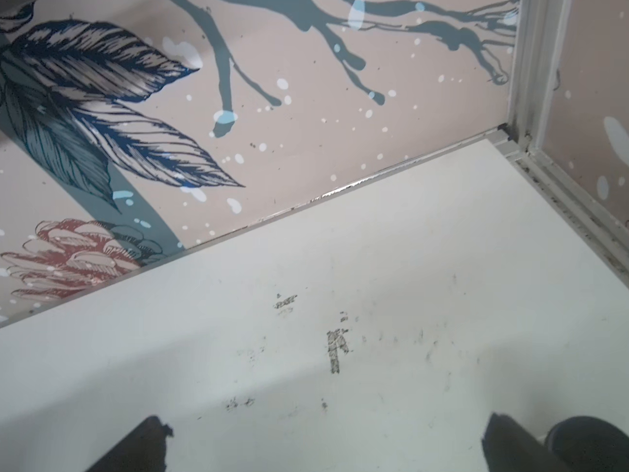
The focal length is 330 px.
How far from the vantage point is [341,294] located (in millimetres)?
392

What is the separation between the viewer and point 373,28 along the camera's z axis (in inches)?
15.69

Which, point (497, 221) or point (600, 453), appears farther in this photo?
point (497, 221)

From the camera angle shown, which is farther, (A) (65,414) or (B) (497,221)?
(A) (65,414)

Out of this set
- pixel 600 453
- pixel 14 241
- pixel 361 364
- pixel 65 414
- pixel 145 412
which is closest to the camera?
pixel 600 453

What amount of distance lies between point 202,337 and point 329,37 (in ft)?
1.244

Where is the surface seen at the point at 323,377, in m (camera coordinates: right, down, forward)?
(0.010, 0.138, 0.337)

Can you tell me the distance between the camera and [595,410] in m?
0.249

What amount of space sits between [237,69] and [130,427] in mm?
412

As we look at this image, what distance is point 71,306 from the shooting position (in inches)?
21.36

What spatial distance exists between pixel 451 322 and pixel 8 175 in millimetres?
587

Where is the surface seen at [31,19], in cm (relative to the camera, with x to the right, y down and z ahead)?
(-29.2, -20.8, 35.6)

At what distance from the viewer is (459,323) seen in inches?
12.85

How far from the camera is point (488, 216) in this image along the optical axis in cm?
39.2

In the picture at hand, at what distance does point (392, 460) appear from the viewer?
0.899 feet

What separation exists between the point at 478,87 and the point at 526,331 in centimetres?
32.4

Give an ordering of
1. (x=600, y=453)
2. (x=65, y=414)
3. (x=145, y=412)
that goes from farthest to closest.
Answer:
(x=65, y=414), (x=145, y=412), (x=600, y=453)

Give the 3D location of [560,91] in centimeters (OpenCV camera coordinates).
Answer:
(31.8, -17.3, 41.3)

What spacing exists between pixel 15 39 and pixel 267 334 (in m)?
0.401

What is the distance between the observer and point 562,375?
27.1 cm

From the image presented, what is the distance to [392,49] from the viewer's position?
0.416m

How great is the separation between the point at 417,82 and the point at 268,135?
21.7 centimetres

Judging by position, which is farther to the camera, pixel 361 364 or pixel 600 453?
pixel 361 364
